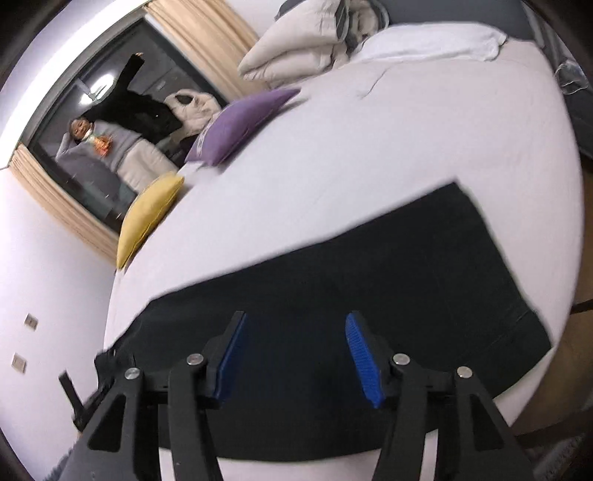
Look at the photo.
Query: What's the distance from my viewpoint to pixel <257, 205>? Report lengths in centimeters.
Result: The depth is 41 centimeters.
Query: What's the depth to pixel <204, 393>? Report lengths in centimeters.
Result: The depth is 6 centimeters.
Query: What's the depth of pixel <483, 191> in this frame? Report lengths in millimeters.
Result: 183 millimeters, roughly.
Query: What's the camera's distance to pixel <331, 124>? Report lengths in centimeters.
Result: Somewhere near 46 centimeters.
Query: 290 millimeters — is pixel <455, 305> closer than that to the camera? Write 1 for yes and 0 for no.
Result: 1
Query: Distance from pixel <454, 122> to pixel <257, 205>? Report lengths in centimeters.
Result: Estimated: 38 centimeters.
